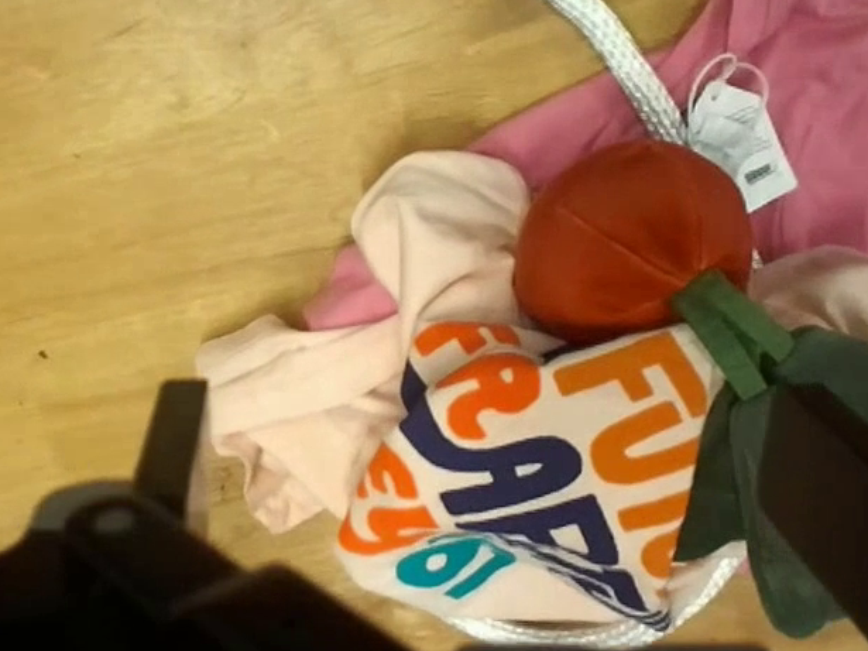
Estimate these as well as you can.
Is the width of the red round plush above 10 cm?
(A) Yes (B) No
B
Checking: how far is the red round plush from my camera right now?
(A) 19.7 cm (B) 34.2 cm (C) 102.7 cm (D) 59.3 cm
B
